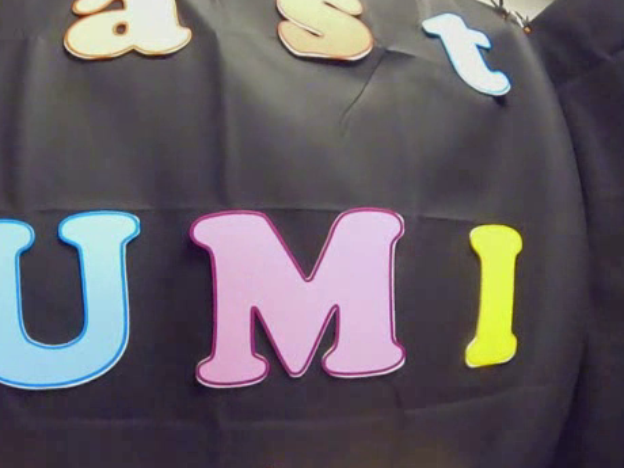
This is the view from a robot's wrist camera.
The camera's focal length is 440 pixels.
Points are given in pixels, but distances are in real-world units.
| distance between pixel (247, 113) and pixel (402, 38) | 42.1 centimetres. |
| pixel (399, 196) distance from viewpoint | 74.5 centimetres. |
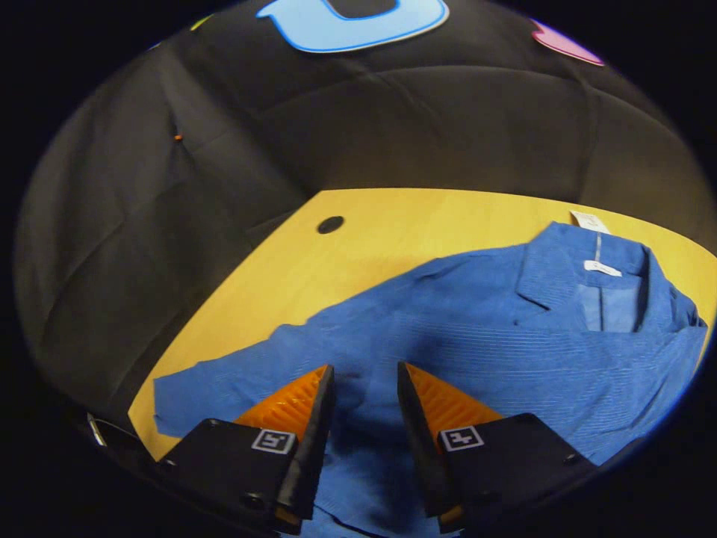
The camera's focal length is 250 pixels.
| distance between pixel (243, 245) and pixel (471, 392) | 77.2 centimetres. |
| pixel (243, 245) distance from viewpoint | 72.7 centimetres. |
